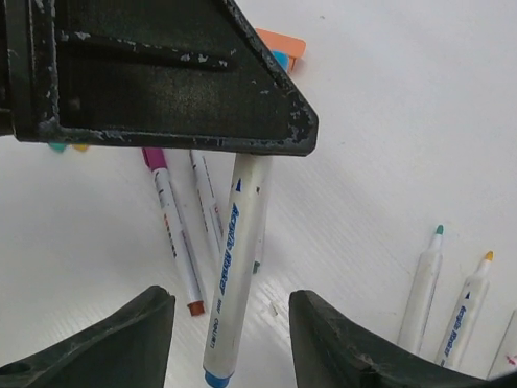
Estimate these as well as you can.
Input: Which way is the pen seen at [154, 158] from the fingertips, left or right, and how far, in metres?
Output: left 0.053
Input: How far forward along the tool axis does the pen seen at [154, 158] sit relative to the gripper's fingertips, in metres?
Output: 0.139
